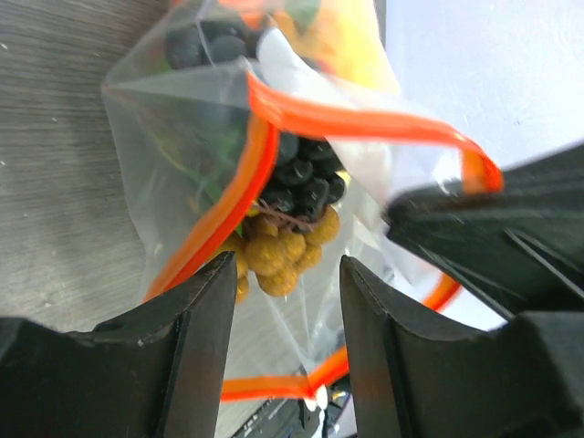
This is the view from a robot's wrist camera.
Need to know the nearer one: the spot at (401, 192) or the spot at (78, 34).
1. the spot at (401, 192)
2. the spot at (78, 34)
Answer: 1
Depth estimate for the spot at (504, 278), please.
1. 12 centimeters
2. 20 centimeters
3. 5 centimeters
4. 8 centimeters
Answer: 1
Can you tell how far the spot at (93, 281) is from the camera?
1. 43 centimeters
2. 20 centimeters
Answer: 2
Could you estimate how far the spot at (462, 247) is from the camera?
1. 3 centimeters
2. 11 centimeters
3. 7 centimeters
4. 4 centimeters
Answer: 2
